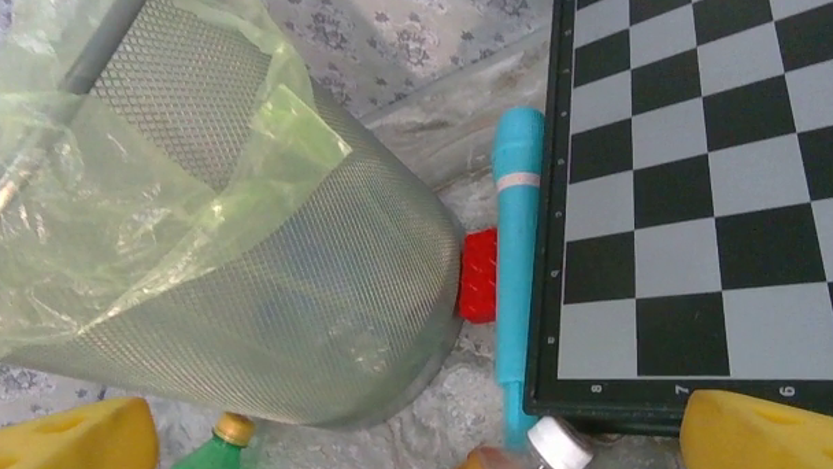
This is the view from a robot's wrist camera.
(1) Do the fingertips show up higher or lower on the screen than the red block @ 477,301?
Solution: lower
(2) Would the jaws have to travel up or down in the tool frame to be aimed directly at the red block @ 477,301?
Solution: down
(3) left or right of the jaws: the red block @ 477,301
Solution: right
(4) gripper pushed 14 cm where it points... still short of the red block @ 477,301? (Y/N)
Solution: Y
